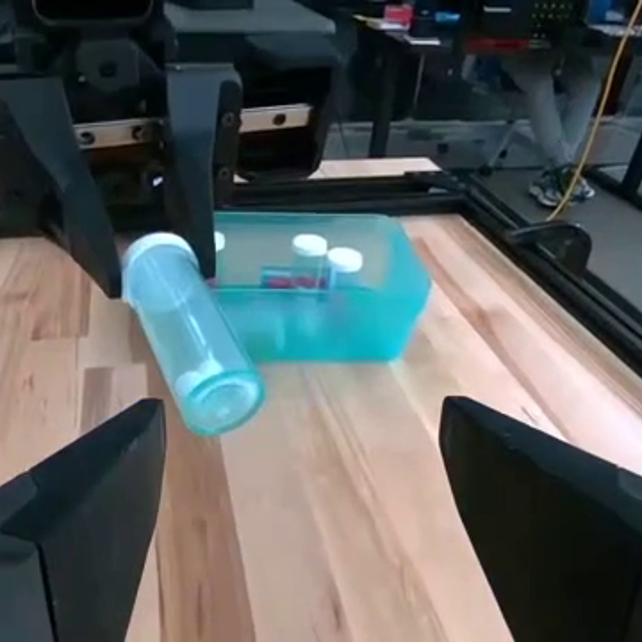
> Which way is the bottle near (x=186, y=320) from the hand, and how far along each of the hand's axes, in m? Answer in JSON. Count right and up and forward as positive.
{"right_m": -0.028, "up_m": 0.004, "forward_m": 0.042}
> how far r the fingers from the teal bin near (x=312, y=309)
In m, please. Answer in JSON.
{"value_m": 0.290}
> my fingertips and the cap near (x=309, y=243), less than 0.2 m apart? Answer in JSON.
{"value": false}
